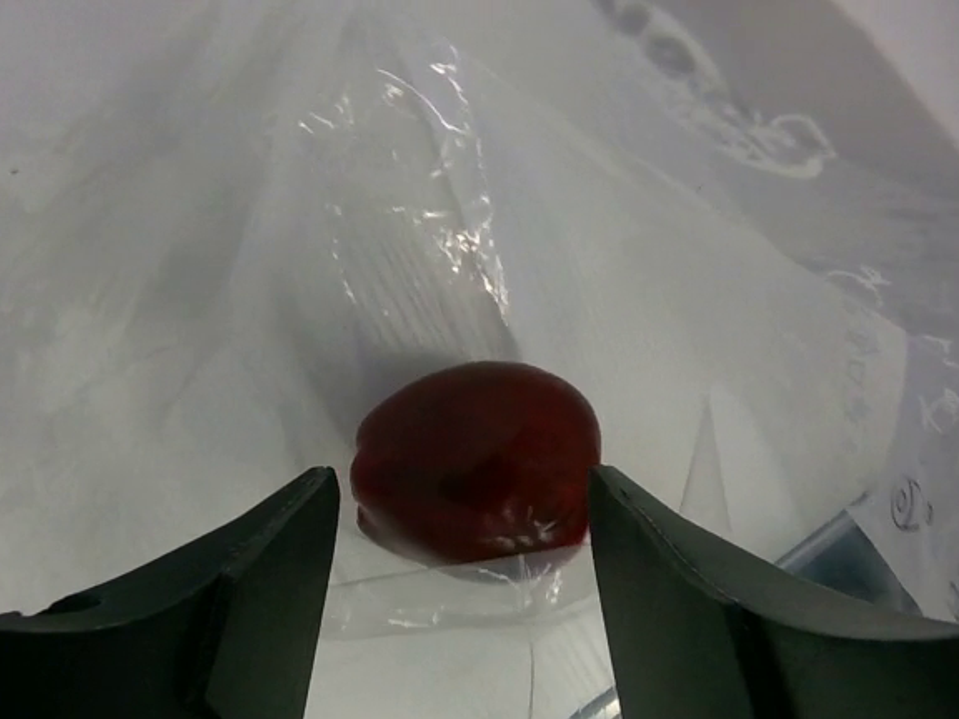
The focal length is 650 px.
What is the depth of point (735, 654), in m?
0.069
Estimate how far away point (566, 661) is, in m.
0.309
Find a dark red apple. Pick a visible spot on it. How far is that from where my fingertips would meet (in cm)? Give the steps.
Where the fingertips would meet: at (460, 484), depth ≈ 14.9 cm
Dark red apple: at (472, 465), depth ≈ 20.7 cm
Ahead = object depth - fingertip depth = 20.7 - 14.9 = 5.8 cm
Right of the fingertips ≈ 0.4 cm
Down from the fingertips ≈ 0.1 cm
Total distance = √(ahead² + right² + down²) = √(5.8² + 0.4² + 0.1²) = 5.8 cm
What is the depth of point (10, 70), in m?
0.206
